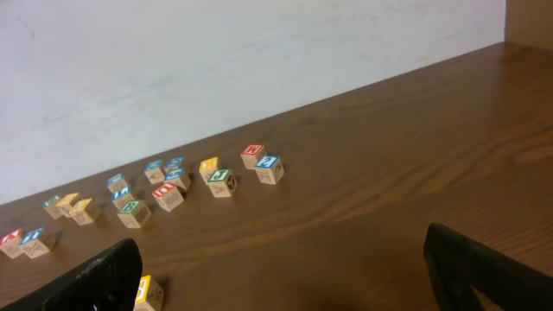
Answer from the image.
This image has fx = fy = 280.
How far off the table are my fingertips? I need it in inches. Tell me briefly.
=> The tool tip's height over the table is 6.6 inches.
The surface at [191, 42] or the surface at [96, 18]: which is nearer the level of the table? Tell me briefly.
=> Of the surface at [191, 42] and the surface at [96, 18], the surface at [191, 42] is lower.
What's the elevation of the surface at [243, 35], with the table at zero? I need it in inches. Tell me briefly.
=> Relative to the table, the height of the surface at [243, 35] is 6.9 inches.
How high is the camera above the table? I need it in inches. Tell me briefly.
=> The camera is 9.5 inches above the table.
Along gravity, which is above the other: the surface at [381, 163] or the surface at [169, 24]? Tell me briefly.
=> Of the surface at [381, 163] and the surface at [169, 24], the surface at [169, 24] is higher.
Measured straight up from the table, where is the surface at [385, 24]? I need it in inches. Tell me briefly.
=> Measured up from the table, the surface at [385, 24] is at 4.3 inches.
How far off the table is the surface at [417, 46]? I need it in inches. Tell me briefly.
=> The surface at [417, 46] is 1.9 inches above the table.
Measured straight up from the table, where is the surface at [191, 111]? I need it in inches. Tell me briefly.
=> Measured up from the table, the surface at [191, 111] is at 2.6 inches.
